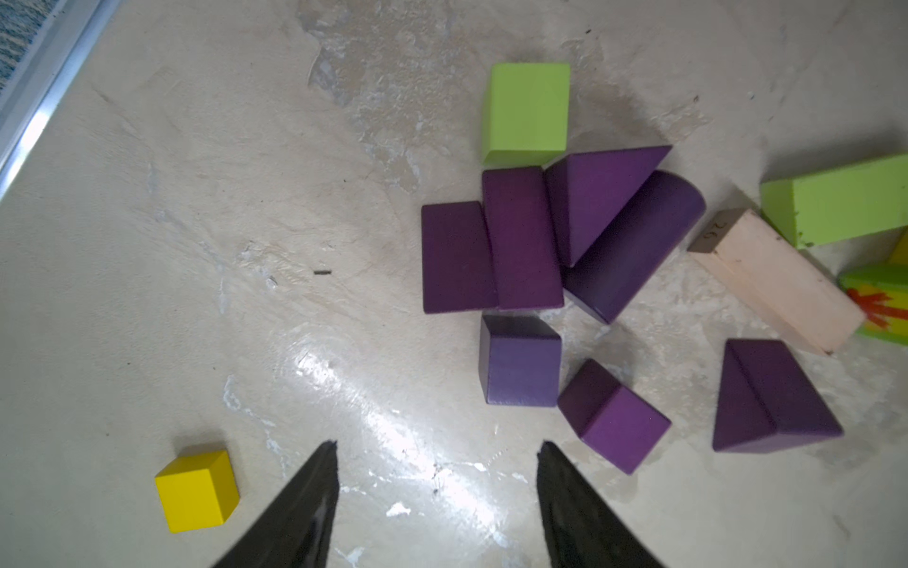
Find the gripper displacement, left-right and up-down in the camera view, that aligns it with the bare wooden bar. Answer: Approximately 15.2 cm to the right and 2.2 cm up.
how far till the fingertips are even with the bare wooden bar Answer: Close to 6.4 cm.
